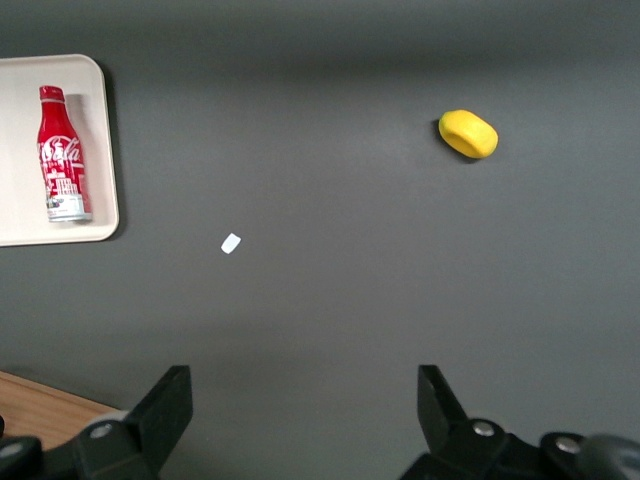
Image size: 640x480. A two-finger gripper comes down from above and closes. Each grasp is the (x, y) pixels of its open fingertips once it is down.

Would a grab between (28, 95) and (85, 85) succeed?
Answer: No

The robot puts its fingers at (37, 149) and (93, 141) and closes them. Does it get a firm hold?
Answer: Yes

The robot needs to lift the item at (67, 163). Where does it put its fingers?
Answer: [[37, 164], [98, 158]]

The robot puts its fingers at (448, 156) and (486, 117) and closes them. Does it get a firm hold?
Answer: Yes

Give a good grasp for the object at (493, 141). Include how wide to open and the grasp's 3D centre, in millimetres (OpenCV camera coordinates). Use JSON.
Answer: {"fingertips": [[454, 159], [476, 112]], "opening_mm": 73, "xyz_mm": [201, -150, 547]}

